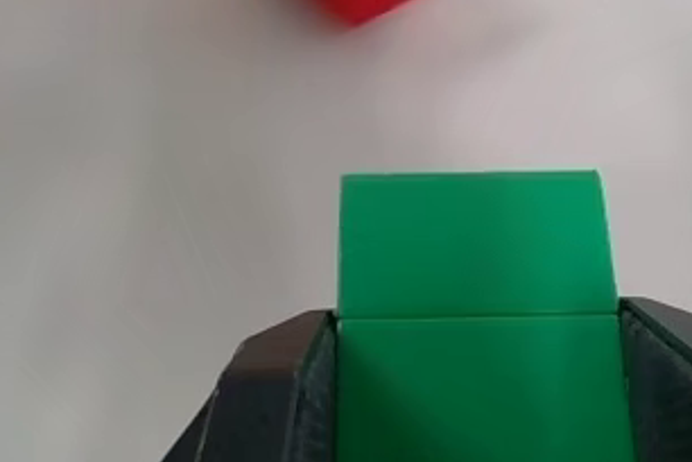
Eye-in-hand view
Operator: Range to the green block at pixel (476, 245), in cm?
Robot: 10.1 cm
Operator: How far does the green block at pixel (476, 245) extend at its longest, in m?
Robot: 0.031 m
